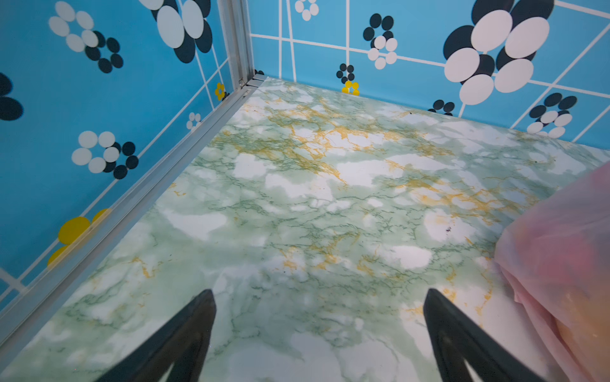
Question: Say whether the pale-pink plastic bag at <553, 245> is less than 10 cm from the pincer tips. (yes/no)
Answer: no

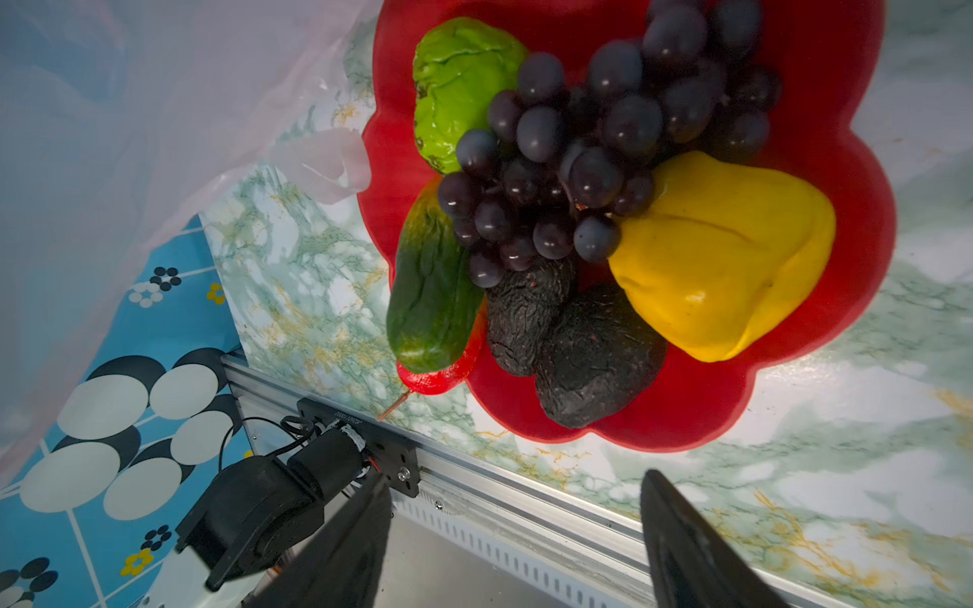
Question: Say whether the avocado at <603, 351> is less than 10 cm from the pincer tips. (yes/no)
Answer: yes

